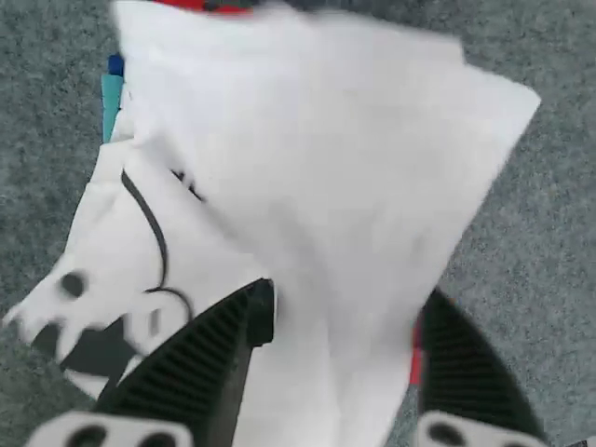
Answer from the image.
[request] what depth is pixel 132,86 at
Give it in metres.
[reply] Approximately 0.208 metres.
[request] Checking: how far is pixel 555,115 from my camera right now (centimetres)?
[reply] Around 30.5 centimetres.
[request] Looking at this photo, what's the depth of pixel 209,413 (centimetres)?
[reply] Around 8.2 centimetres.
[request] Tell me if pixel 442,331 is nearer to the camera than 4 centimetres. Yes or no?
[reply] no
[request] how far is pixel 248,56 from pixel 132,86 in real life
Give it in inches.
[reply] About 2.4 inches, straight-line.
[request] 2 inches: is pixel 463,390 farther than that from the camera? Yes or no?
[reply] yes
